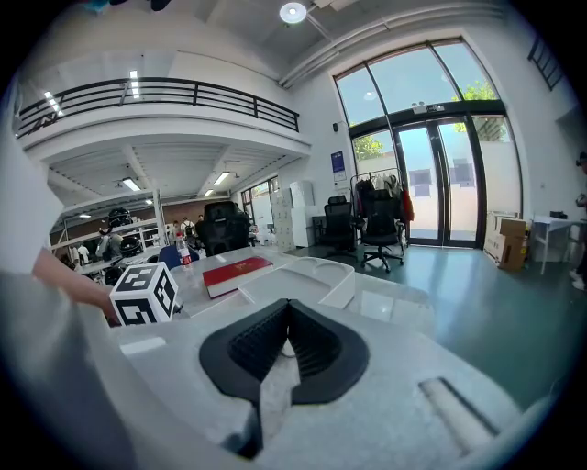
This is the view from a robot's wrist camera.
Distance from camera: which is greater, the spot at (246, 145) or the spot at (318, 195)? The spot at (318, 195)
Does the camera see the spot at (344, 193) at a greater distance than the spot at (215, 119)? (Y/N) Y
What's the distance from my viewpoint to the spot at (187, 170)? 10.4 feet
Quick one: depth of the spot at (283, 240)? 13.1 feet
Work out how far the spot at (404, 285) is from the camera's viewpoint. 1.1 feet
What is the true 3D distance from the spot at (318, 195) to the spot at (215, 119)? 9.0 feet
